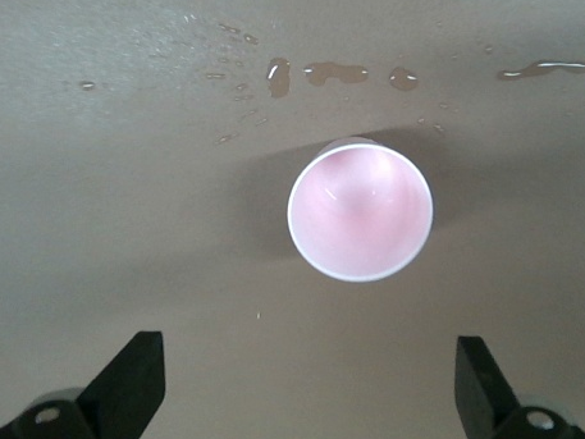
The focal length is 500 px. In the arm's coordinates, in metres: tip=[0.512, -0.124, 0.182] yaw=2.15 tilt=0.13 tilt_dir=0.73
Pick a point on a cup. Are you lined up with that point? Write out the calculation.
Cup: at (359, 209)
Where the gripper would land: (319, 240)
Offset right in the picture ~ 0.026 m
Offset up in the picture ~ -0.001 m
Picture right, in the arm's axes = (cos(yaw), sin(yaw)) = (cos(2.15), sin(2.15)) = (-0.547, 0.837)
Picture up, in the arm's axes = (-sin(yaw), cos(yaw)) = (-0.837, -0.547)
Move = offset right * picture right + offset up * picture up = 0.026 * (-0.547, 0.837) + (-0.001) * (-0.837, -0.547) = (-0.013, 0.022) m
Goal = tip + move = (0.512, -0.124) + (-0.013, 0.022) = (0.499, -0.102) m
Length of the move = sqrt((-0.013)**2 + 0.022**2) = 0.026 m
Lined up (within 0.02 m)? 0.026 >= 0.02, so no
